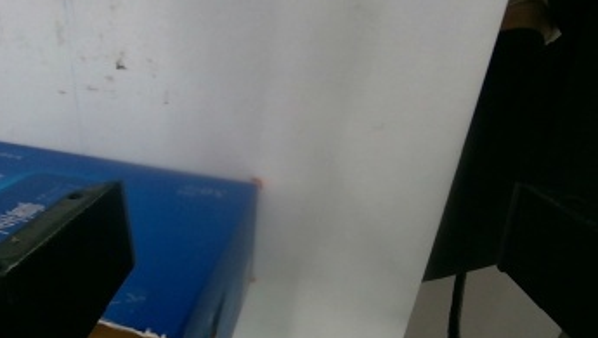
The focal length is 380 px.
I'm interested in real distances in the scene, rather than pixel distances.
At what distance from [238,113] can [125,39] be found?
9.8 cm

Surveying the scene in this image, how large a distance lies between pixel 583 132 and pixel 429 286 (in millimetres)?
750

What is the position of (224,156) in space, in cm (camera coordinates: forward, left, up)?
(29.5, 5.9, 0.9)

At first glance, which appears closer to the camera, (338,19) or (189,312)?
(189,312)

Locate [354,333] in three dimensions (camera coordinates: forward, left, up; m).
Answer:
(0.344, -0.051, -0.151)

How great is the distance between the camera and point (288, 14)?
0.254 m

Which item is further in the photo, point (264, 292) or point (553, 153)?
point (553, 153)

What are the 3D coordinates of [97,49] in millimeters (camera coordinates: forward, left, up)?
(274, 150, 89)

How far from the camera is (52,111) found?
0.971 ft

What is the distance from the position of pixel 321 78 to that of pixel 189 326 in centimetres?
18.0

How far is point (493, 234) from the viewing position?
1.314 feet

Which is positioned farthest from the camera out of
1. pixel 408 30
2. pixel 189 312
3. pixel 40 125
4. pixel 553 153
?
pixel 553 153

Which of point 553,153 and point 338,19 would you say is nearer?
point 338,19

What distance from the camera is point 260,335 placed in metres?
0.357

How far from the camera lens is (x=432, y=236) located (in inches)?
11.83

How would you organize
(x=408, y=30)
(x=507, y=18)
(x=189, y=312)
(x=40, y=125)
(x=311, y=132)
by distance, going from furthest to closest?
(x=507, y=18) > (x=40, y=125) > (x=311, y=132) > (x=408, y=30) > (x=189, y=312)

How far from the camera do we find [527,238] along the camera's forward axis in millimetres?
89

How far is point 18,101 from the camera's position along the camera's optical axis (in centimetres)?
29.6

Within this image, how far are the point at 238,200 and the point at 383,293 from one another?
0.505ft

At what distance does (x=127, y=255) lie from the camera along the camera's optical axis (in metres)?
0.093

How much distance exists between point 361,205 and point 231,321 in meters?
0.130

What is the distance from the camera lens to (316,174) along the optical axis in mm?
292

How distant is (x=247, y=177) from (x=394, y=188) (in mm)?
114
